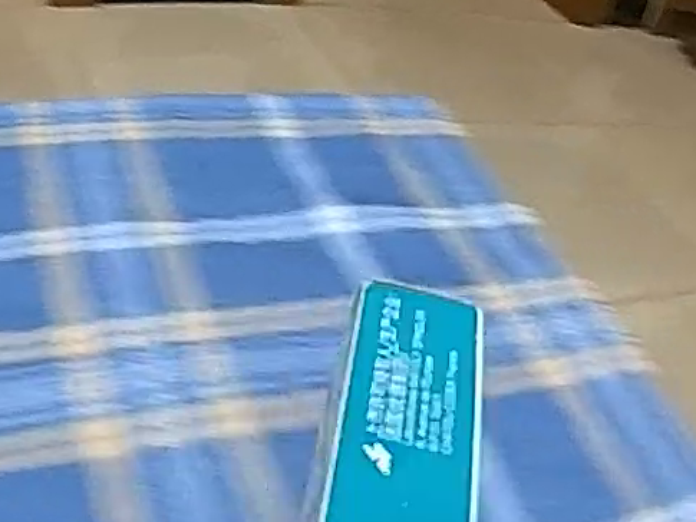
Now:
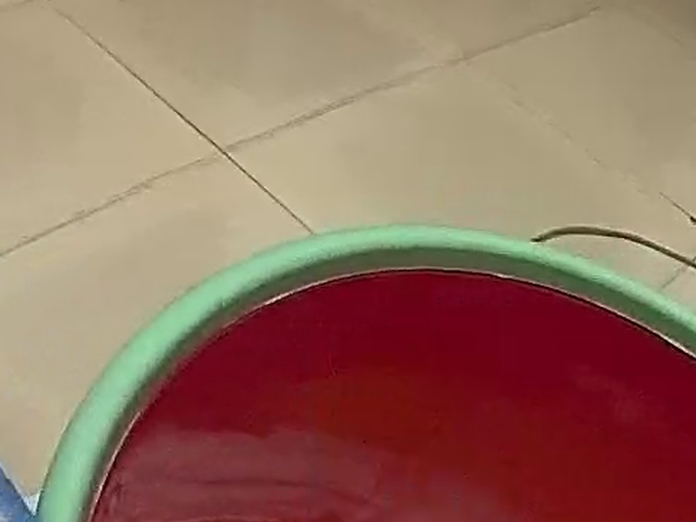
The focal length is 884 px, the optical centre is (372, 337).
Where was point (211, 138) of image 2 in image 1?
hidden
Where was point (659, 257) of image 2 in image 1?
out of view
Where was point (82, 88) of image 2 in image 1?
hidden
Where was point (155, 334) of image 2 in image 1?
out of view
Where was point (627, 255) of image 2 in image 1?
out of view
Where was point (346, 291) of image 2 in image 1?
out of view
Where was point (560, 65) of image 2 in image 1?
out of view
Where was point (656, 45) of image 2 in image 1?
out of view
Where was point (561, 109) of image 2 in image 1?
out of view
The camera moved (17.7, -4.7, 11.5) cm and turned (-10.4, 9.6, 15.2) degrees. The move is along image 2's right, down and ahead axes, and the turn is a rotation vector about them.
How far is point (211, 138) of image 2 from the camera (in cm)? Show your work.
In image 1: hidden, so can't triangulate
Estimated depth ≈ 113.8 cm
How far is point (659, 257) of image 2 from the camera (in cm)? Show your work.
In image 1: out of view, so can't triangulate
Estimated depth ≈ 115.5 cm
